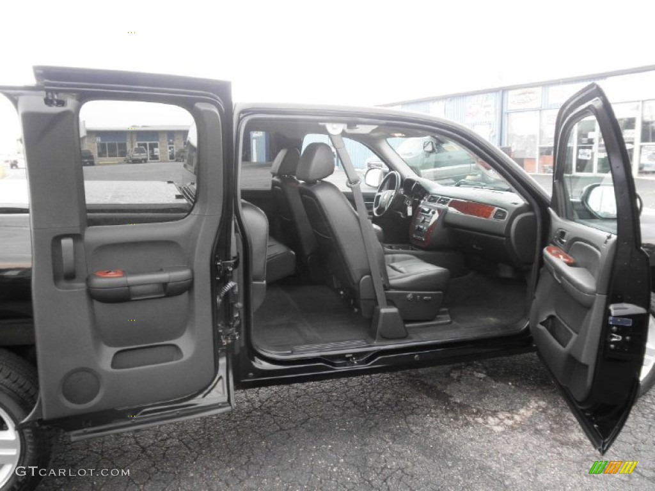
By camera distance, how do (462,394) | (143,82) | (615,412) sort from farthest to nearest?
(462,394) → (615,412) → (143,82)

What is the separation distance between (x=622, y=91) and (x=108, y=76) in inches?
632

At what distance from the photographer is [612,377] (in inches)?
84.8

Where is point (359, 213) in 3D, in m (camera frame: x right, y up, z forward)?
(0.17, 0.17, 2.76)

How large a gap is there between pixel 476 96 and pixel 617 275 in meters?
18.8

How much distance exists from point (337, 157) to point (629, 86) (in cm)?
1479

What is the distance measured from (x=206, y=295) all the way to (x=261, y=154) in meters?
1.76

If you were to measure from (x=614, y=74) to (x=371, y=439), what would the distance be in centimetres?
1569

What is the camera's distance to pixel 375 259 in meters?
2.79

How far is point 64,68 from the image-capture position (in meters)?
1.72

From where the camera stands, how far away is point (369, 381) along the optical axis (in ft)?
10.3

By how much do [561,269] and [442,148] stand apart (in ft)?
5.38

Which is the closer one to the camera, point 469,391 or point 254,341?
point 254,341

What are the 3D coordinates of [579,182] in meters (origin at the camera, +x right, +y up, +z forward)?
(1.24, 0.31, 2.56)

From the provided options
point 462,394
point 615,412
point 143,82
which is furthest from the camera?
point 462,394

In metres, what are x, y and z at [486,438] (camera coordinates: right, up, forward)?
(0.78, -0.95, 2.57)

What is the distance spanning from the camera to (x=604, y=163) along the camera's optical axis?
2275mm

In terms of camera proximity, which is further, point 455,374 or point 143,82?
point 455,374

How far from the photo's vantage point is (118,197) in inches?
77.5

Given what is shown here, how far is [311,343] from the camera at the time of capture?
9.30 ft

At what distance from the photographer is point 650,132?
14.1 metres

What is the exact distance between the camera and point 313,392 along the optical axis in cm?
304
